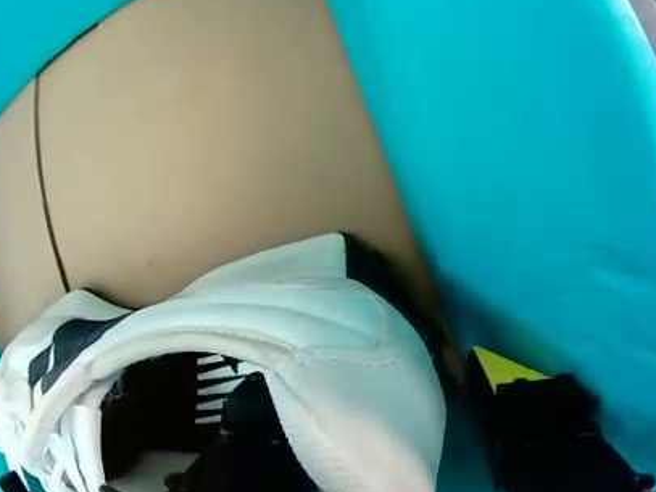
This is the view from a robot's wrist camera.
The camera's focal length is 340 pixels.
- Does pixel (x=510, y=197) or the shoebox seen at (x=518, y=70) sit farther from the camera?
- pixel (x=510, y=197)
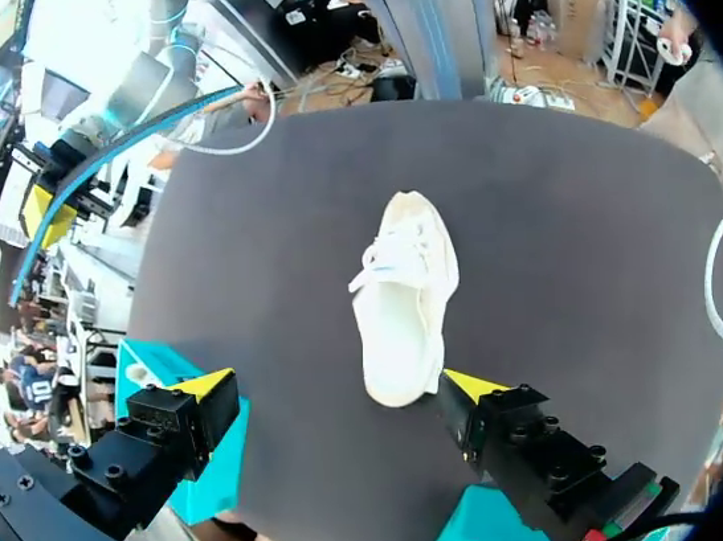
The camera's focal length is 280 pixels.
- Does the shoe seen at (x=411, y=294) or pixel (x=379, y=442) sit farther from the camera?
- pixel (x=379, y=442)
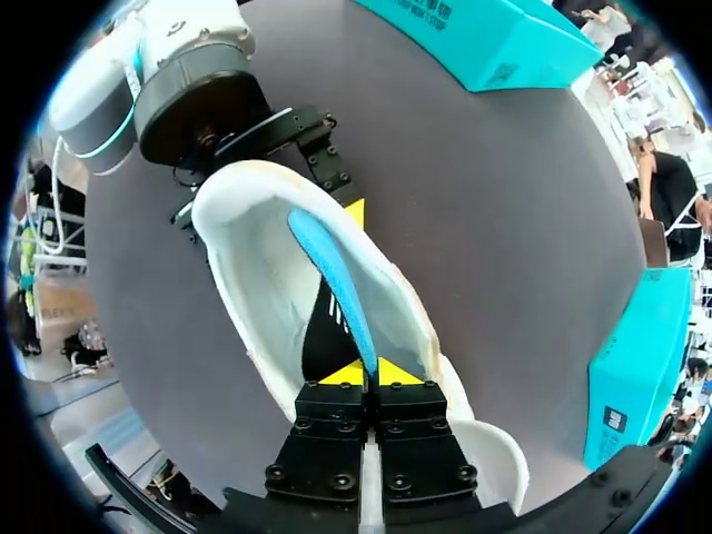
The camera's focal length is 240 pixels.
- Does pixel (x=496, y=197) or the blue insole seen at (x=333, y=266) sit farther from the camera?
- pixel (x=496, y=197)
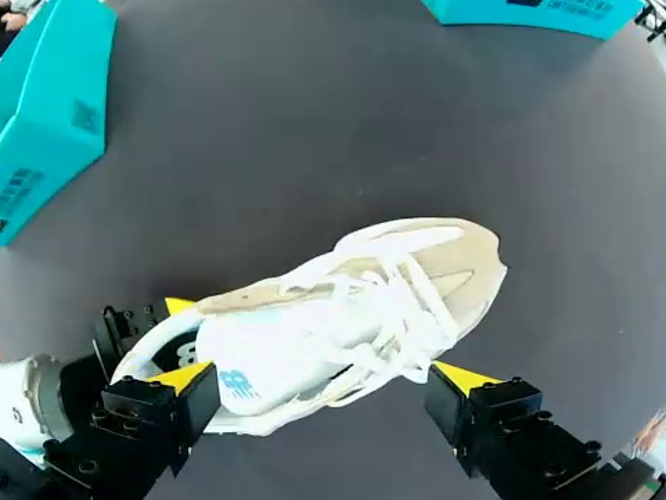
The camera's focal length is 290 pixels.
- Does pixel (x=508, y=266) or the shoe seen at (x=345, y=315) sit farther from the camera?
- pixel (x=508, y=266)
